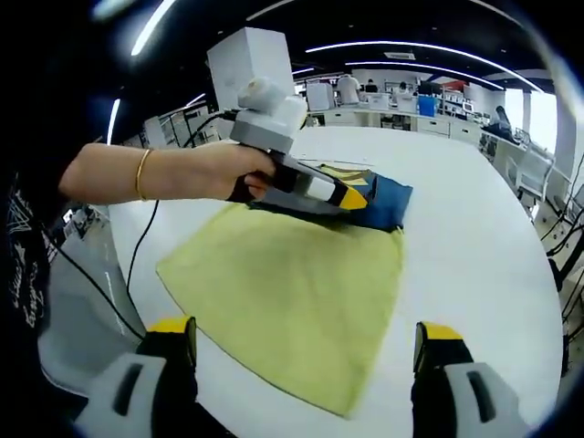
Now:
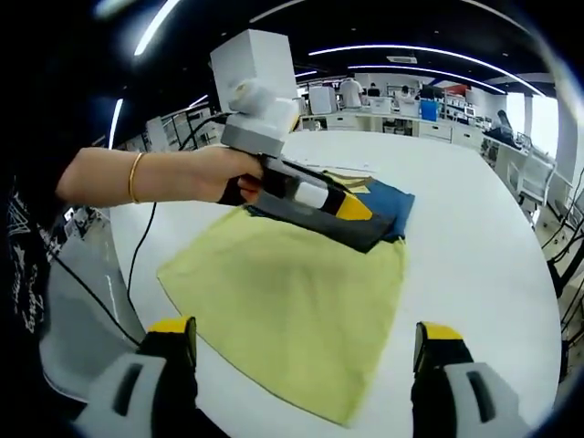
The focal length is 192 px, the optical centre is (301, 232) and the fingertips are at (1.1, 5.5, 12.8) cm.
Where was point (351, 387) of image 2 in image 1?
[352, 378]
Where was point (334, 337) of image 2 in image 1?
[334, 327]
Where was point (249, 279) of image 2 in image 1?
[250, 271]
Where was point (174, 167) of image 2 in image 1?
[184, 163]
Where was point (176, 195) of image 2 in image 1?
[185, 192]
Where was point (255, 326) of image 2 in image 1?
[256, 318]
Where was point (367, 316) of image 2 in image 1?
[367, 305]
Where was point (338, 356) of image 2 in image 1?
[339, 346]
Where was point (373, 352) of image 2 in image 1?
[374, 341]
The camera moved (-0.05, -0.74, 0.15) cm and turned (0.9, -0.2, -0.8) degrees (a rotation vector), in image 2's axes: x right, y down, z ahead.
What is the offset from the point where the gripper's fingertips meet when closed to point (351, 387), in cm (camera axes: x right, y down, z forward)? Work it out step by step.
In image 1: (352, 378)
Lens distortion: too large to triangulate
Estimated depth ~ 12.4 cm
Right of the camera ~ 4.4 cm
Down from the camera ~ 13.7 cm
From the fingertips = (right, down, depth) - fingertips = (4.4, 13.7, 12.4) - (1.1, 5.5, 12.8) = (3.3, 8.2, -0.4) cm
Between the fingers? no
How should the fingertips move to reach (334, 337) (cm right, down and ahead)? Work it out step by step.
In image 1: (334, 327)
Lens distortion: too large to triangulate
Estimated depth ~ 16.8 cm
Right of the camera ~ 3.2 cm
Down from the camera ~ 10.3 cm
From the fingertips = (right, down, depth) - fingertips = (3.2, 10.3, 16.8) - (1.1, 5.5, 12.8) = (2.1, 4.8, 4.0) cm
Between the fingers? no
